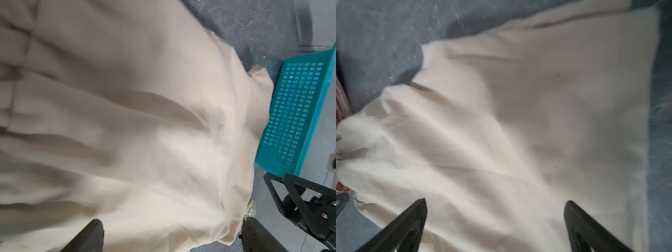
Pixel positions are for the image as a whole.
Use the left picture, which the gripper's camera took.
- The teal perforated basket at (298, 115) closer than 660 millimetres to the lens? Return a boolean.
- True
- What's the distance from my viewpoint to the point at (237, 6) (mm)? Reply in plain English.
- The depth is 249 millimetres.
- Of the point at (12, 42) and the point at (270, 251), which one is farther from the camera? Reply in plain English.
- The point at (12, 42), it's more distant.
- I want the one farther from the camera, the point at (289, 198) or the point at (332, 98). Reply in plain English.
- I think the point at (332, 98).
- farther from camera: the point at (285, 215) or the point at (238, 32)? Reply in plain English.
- That's the point at (285, 215).
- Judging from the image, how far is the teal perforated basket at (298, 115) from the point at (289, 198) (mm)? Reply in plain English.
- Looks like 195 millimetres.
